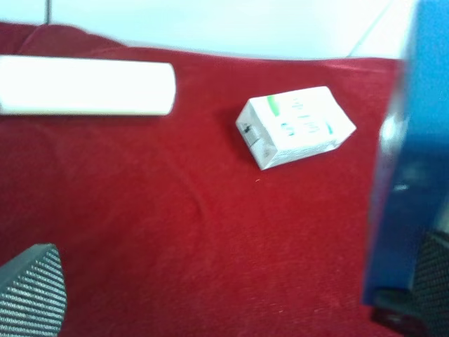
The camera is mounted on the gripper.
For this image, determine the depth of the carton at (295, 126). -> 17.2 inches
For this image, determine the depth of the roll at (83, 86). -> 14.8 inches
The carton at (295, 126), length end to end? -> 4.5 inches
narrower than 5.9 inches, the carton at (295, 126)? (yes/no) -> yes
